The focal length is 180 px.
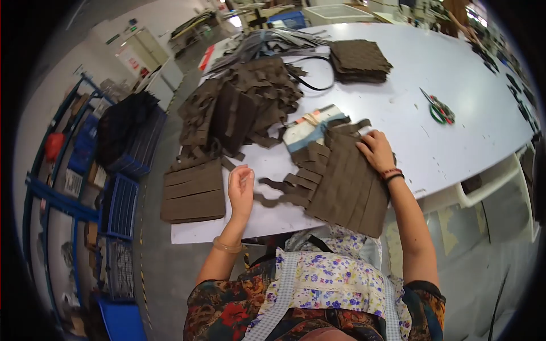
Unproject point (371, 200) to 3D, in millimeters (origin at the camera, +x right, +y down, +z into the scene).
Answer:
(211, 43, 367)

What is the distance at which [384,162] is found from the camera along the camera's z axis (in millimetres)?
361

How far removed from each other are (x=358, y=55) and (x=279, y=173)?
53.7 cm

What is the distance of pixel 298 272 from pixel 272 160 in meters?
0.321

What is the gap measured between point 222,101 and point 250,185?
312 mm

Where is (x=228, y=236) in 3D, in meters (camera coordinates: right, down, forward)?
(-0.120, 0.124, 0.372)

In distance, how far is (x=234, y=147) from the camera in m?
0.516

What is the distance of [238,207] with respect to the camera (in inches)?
14.46

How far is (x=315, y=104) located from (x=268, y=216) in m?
0.384

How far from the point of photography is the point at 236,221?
37.2 cm

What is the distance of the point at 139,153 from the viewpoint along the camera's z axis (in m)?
1.714

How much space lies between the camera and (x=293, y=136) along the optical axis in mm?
498

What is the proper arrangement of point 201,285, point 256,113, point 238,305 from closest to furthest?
point 238,305, point 201,285, point 256,113

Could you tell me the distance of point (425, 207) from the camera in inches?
29.58

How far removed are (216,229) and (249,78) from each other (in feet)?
1.545

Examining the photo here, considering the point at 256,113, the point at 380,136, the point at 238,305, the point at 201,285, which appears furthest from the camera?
the point at 256,113

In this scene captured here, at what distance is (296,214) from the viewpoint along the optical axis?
419 mm

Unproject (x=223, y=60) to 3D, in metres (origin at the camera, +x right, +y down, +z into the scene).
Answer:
(-0.368, -0.775, 0.869)

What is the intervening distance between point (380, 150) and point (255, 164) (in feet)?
1.138

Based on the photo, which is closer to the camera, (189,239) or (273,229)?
(273,229)

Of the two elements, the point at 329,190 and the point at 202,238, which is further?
the point at 202,238

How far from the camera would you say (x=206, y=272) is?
13.46 inches

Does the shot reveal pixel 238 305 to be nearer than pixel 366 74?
Yes
